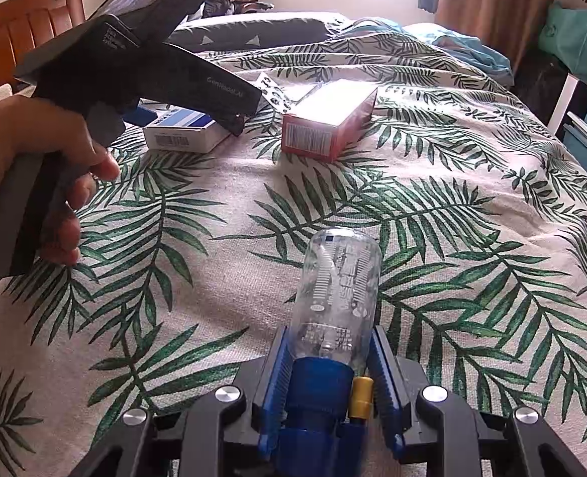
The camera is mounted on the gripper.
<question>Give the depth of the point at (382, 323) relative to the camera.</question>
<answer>~119 mm</answer>
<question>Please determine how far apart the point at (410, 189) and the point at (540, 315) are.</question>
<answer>~114 mm</answer>
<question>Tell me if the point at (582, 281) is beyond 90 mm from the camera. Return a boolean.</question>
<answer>true</answer>
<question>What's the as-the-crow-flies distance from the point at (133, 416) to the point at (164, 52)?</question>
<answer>~168 mm</answer>
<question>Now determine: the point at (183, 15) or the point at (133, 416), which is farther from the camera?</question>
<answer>the point at (183, 15)</answer>
